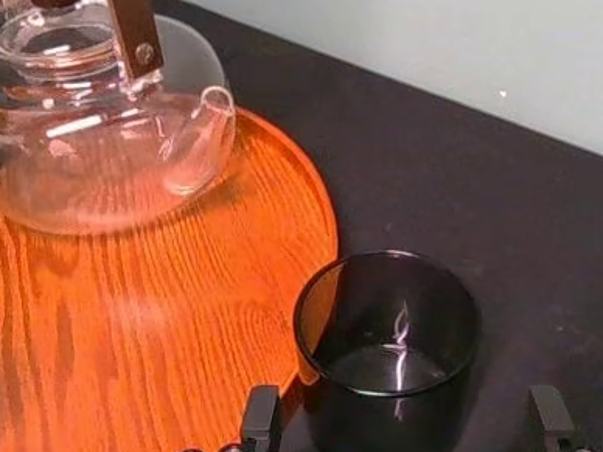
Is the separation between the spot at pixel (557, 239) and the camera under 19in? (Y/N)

Y.

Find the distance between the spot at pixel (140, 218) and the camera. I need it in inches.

12.6

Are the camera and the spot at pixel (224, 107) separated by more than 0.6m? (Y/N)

N.

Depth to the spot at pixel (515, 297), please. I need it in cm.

28.4

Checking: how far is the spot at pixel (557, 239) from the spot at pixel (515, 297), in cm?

5.0

